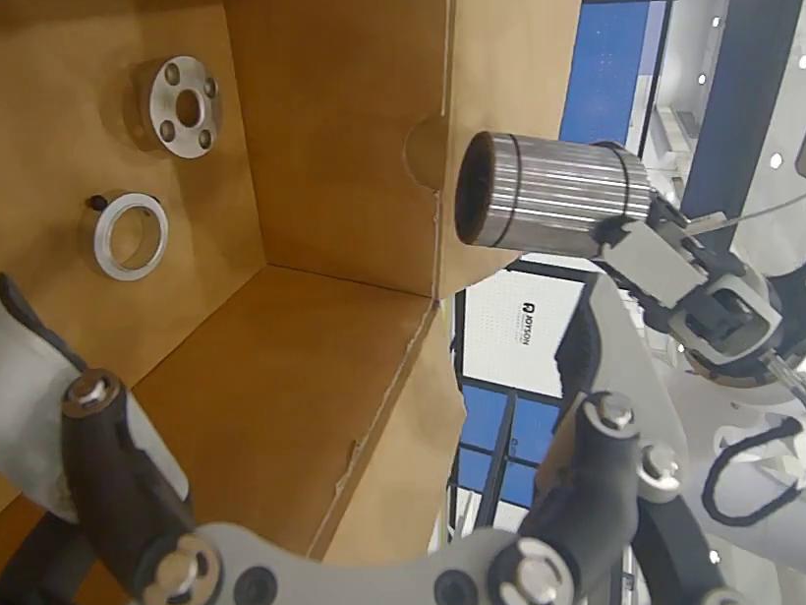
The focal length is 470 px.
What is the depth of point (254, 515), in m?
0.21
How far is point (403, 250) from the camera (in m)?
0.34
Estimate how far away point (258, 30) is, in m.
0.31
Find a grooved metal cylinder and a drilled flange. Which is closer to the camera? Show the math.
Grooved metal cylinder: at (546, 192), depth ~ 19.6 cm
Drilled flange: at (180, 108), depth ~ 27.0 cm
Compare the depths: 19.6 < 27.0
Answer: grooved metal cylinder
